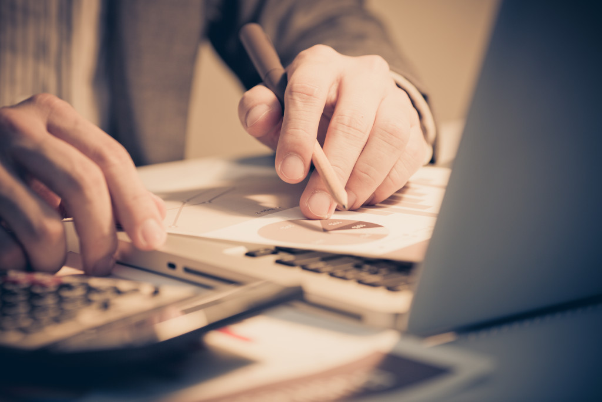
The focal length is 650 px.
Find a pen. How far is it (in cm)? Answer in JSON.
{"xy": [277, 86], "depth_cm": 43.5}
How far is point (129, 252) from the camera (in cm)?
32.6
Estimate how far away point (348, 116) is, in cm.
41.0
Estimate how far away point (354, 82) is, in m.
0.432
